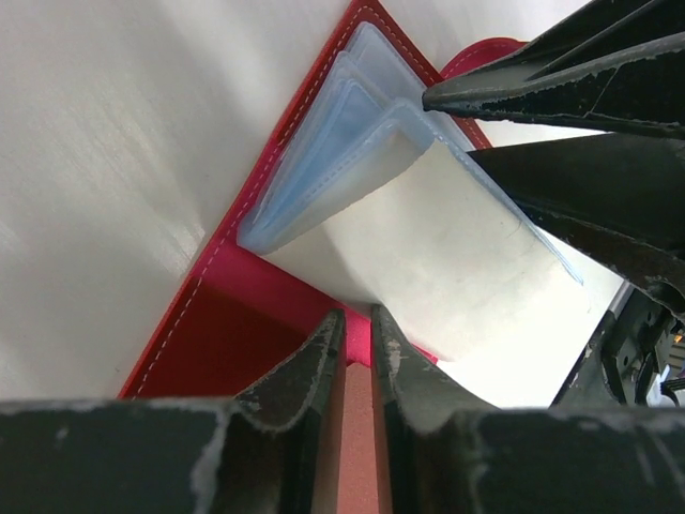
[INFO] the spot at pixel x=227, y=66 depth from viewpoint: 12.2 centimeters
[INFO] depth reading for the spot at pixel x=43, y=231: 10.2 centimeters
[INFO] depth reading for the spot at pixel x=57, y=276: 10.5 centimeters
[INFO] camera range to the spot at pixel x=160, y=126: 11.4 centimeters
